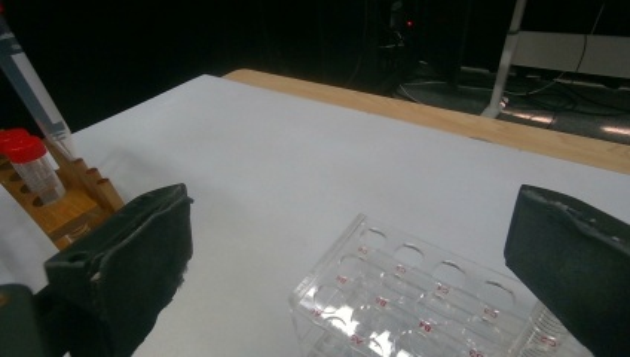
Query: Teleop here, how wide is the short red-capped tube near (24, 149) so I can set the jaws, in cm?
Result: 2.3cm.
